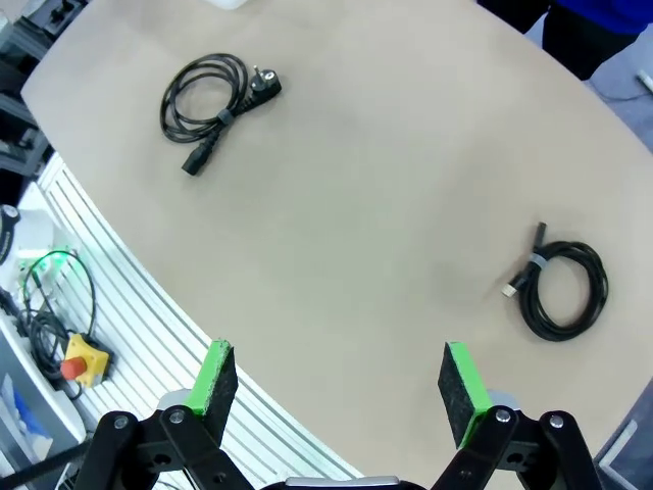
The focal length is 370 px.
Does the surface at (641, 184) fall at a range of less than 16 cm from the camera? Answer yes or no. No.
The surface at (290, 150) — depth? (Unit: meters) The surface at (290, 150) sits about 0.439 m away.
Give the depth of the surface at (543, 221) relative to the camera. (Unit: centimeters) It's about 39.2 cm away.
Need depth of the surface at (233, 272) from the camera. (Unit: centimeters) Its depth is about 43.6 cm.
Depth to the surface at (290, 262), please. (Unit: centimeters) The depth is 42.8 cm.
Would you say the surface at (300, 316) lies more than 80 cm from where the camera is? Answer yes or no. No.
